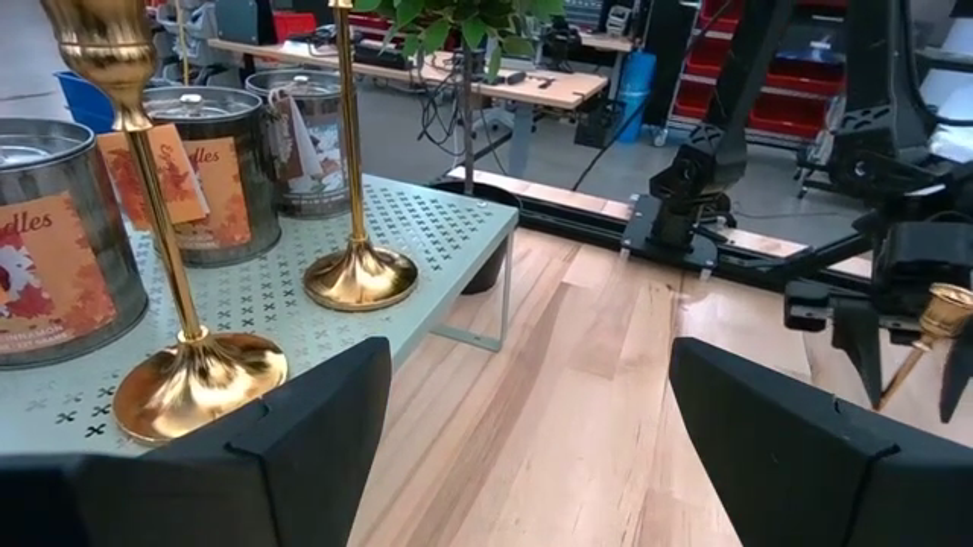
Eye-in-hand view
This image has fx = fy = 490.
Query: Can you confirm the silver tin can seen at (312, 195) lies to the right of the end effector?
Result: no
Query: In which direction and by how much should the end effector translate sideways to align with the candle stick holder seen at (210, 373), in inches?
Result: left by 5.0 in
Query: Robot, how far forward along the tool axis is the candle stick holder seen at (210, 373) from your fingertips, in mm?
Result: approx. 79 mm
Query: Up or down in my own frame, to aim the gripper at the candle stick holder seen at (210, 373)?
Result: down
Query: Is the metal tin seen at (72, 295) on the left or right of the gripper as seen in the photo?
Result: left
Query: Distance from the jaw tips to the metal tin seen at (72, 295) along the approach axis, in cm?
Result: approx. 10.1 cm
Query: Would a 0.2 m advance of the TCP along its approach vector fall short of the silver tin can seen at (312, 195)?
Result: yes
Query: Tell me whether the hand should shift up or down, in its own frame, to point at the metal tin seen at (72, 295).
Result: down
